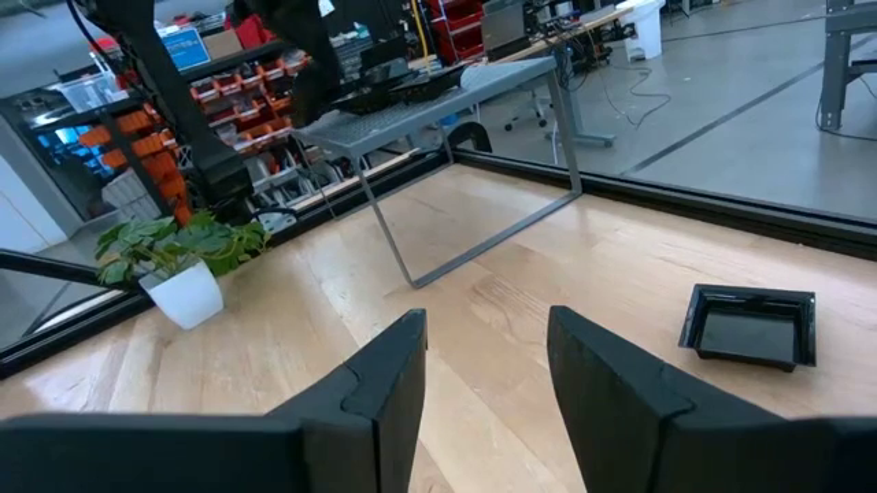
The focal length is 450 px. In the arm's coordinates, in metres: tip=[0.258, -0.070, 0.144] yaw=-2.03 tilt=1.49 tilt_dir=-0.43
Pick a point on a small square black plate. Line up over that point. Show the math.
Small square black plate: pixel (750, 323)
Where the gripper would land: below the image
Error right in the image ≈ 0.136 m
Error up in the image ≈ 0.130 m
Image right, in the arm's axes = (cos(yaw), sin(yaw)) = (cos(-2.03), sin(-2.03)) = (-0.443, -0.896)
Image up, in the arm's axes = (-sin(yaw), cos(yaw)) = (0.896, -0.443)
Move = error right × image right + error up × image up = 0.136 × (-0.443, -0.896) + 0.130 × (0.896, -0.443) = (0.056, -0.179) m
Target = tip + move = (0.258, -0.070) + (0.056, -0.179) = (0.314, -0.249) m
Distance to move = √(0.056² + (-0.179)²) = 0.188 m
Lined up before moving (within 0.02 m)? 0.188 ≥ 0.02, so no
